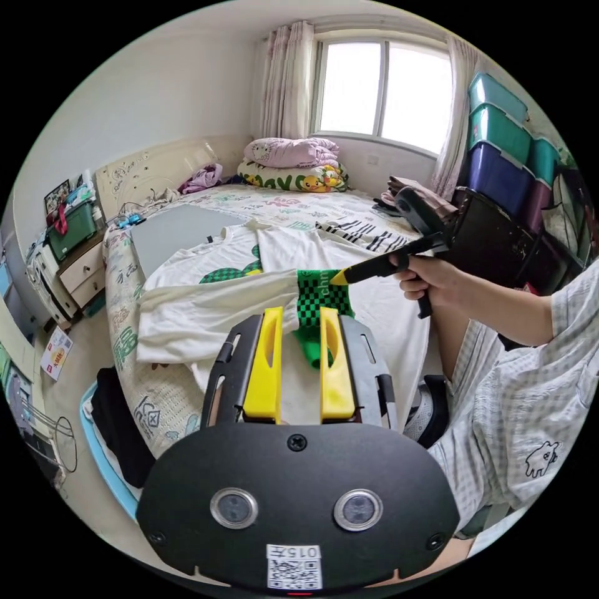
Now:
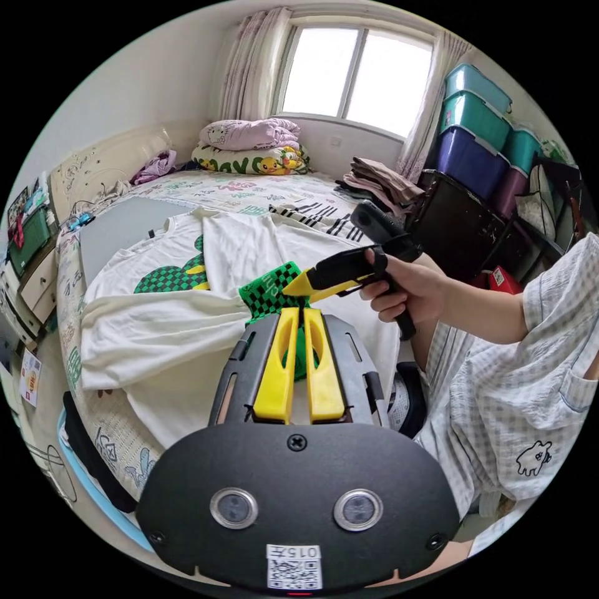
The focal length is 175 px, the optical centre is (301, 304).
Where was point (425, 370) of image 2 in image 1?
[452, 379]
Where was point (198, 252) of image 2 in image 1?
[256, 258]
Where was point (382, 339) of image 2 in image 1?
[412, 342]
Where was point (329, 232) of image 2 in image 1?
[368, 248]
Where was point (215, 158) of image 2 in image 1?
[260, 174]
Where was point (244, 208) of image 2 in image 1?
[292, 223]
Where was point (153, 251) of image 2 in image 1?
[214, 254]
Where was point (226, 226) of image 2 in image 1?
[279, 238]
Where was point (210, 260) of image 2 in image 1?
[267, 266]
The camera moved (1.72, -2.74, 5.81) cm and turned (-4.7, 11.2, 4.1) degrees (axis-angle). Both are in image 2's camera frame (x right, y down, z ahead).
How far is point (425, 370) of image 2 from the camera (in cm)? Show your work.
Same point in image 1: (452, 379)
Lens distortion: too large to triangulate
Estimated depth ≈ 37.9 cm
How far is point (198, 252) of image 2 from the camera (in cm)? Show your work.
Same point in image 1: (256, 258)
Lens distortion: too large to triangulate
Estimated depth ≈ 33.7 cm
